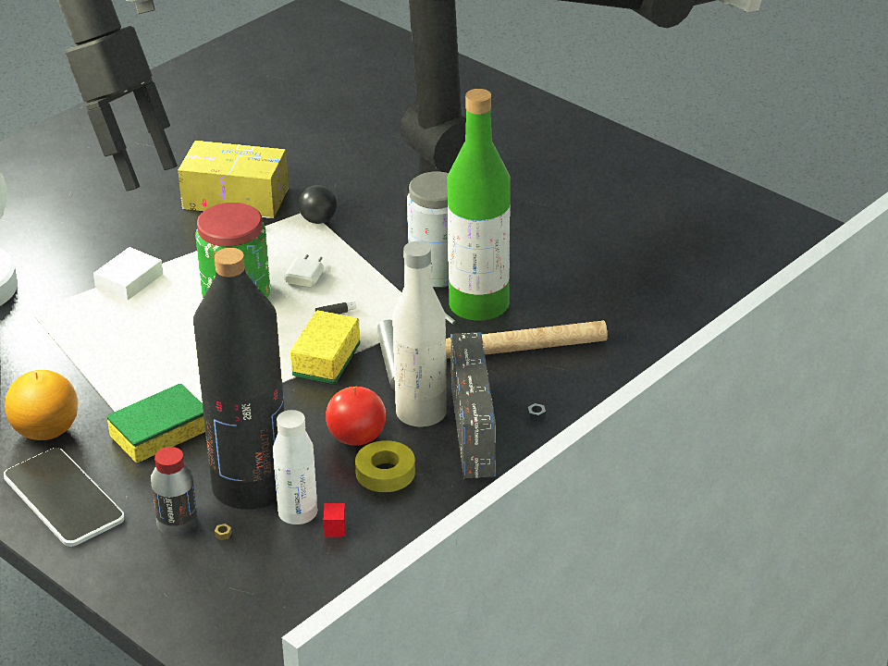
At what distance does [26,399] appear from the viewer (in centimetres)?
222.1

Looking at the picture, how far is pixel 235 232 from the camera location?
94.43 inches

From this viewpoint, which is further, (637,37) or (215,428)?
(637,37)

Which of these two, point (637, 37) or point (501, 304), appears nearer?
point (501, 304)

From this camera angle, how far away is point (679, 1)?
101.06 inches

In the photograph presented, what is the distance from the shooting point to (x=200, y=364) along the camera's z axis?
2.077 metres

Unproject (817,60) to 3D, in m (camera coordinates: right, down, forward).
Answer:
(0.874, -0.638, 4.585)

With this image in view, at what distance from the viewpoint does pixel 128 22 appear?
477.8 cm

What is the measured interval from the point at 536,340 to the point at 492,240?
133mm

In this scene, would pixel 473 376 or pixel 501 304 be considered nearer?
pixel 473 376

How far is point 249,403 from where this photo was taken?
208.1cm

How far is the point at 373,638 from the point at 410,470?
38.6cm

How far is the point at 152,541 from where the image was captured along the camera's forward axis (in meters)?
2.130

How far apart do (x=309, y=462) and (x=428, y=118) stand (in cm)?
60.6

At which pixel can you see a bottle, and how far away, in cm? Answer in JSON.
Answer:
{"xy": [419, 343], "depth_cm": 220.7}

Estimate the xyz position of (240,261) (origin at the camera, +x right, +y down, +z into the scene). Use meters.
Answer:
(-0.209, -0.074, 2.011)

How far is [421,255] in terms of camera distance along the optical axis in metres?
2.154

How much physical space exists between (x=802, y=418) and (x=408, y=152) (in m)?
0.726

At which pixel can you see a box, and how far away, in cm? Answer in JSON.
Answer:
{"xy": [473, 405], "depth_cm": 218.2}
